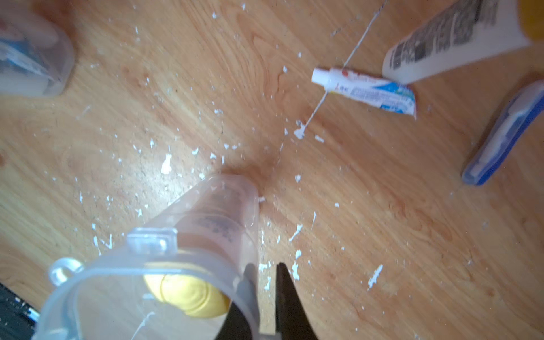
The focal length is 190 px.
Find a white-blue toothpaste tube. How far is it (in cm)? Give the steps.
Pixel: (382, 93)
Edges: (313, 72), (415, 103)
Span in the image = √((415 − 313)² + (103 − 72)²) = 107 px
Physical span ≈ 9.4 cm
Depth = focal length × physical span / span in the image = 190 × 9.4 / 107 = 16.7 cm
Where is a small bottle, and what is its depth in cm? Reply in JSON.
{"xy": [480, 29], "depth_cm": 10.0}
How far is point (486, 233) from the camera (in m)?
0.206
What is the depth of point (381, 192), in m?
0.200
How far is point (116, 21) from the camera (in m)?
0.178
